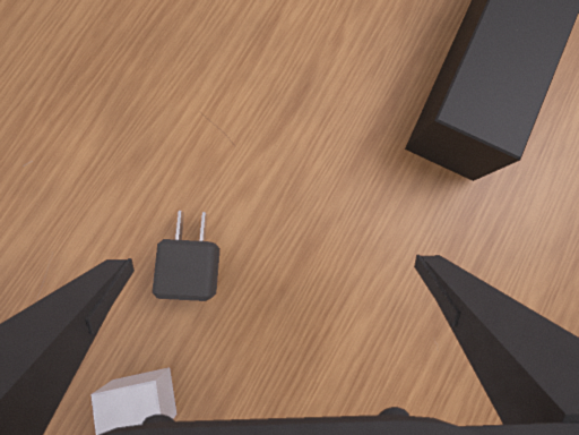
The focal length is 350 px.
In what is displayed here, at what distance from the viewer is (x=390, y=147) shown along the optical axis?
20.7cm

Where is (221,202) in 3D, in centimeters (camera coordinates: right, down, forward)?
(-3.9, -0.9, 20.0)

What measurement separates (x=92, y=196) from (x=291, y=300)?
0.127 m

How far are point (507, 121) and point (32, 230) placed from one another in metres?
0.254

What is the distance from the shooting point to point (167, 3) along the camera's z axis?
21.7 centimetres

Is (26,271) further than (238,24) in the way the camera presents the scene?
No

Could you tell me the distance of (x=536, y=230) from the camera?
20.3 centimetres

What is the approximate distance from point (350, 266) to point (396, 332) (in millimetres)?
44

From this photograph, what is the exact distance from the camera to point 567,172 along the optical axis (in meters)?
0.208

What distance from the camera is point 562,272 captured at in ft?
0.655

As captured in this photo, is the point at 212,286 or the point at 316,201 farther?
the point at 316,201

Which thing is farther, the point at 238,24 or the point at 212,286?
the point at 238,24

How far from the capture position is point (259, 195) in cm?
20.1

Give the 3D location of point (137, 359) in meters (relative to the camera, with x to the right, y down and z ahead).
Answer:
(-0.082, 0.076, 0.187)

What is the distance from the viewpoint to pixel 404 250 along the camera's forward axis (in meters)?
0.199

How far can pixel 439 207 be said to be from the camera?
203 mm
